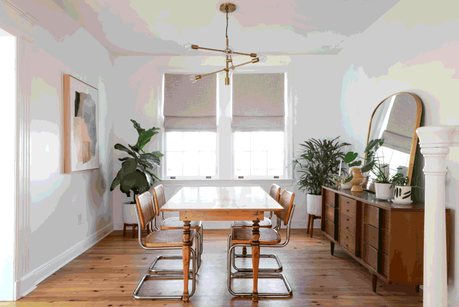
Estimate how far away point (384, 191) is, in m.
2.756
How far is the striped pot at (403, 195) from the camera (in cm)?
254.7
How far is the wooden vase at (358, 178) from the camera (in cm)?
339.6
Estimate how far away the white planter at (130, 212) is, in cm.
448.4
